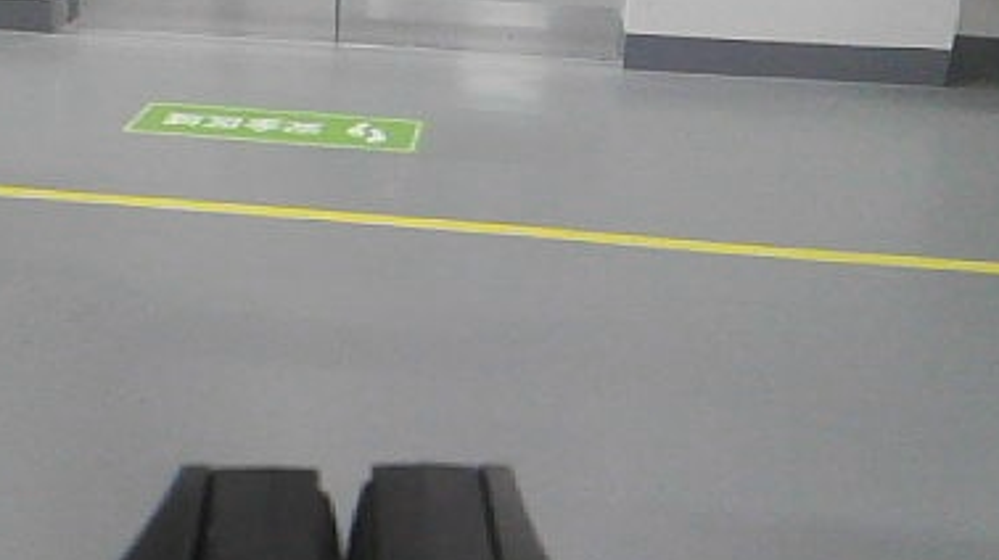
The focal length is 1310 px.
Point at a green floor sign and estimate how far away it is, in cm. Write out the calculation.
Location: (167, 120)
Edge pixels: (136, 116), (418, 136)
Size in the image = sqrt((418 - 136)^2 + (136 - 116)^2) = 283 px
Real size ≈ 74.1 cm
Depth = focal length * real size / size in the image = 1310 * 74.1 / 283 = 343.0 cm
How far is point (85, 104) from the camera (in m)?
3.541
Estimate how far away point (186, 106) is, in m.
3.531
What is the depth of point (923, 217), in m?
2.872
